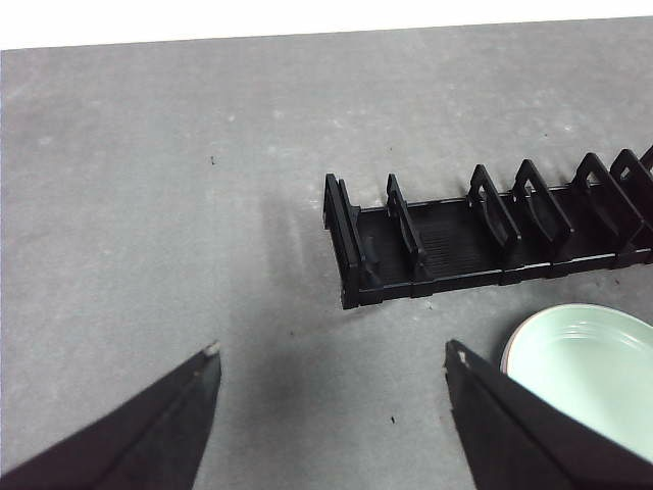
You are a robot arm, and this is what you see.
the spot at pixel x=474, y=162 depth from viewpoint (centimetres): 60.4
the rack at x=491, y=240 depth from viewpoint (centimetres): 50.5
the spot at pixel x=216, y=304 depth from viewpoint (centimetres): 46.7
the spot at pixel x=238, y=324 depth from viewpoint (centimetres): 45.5
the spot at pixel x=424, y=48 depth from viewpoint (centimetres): 75.3
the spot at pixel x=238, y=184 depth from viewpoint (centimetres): 56.4
